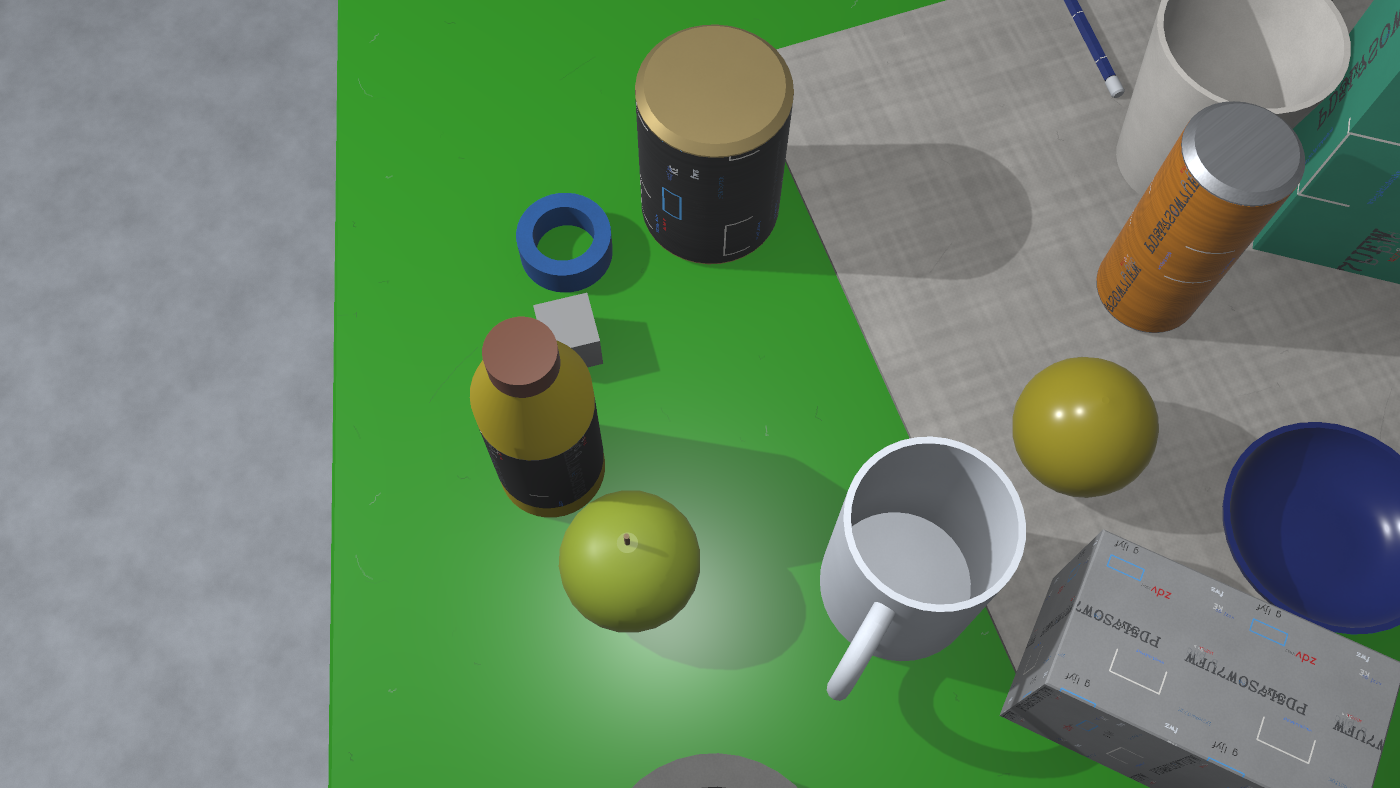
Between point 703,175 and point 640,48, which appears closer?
point 703,175

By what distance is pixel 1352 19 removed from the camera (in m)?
0.75

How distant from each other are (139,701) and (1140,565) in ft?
3.78

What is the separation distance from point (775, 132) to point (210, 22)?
1.35 m

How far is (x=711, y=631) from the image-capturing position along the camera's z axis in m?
0.61

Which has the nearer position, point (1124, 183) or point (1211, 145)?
point (1211, 145)

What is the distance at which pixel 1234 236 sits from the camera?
0.57 metres

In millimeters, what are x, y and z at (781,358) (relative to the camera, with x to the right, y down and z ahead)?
(42, -18, 664)

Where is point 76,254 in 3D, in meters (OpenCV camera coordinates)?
(-0.753, -0.169, 1.558)

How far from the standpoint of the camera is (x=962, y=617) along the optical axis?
52.8 centimetres

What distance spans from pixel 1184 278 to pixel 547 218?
320 millimetres

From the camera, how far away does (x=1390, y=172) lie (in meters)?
0.60

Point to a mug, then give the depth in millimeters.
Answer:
(919,549), 618 millimeters

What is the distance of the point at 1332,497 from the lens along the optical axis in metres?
0.63

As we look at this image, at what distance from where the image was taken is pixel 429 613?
61.0 centimetres

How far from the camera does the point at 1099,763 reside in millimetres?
583

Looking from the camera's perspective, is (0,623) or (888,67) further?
(0,623)

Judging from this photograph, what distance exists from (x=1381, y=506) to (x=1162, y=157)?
202 mm

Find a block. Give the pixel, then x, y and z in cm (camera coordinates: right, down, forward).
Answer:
(573, 326), at (-6.3, -3.3, 63.9)
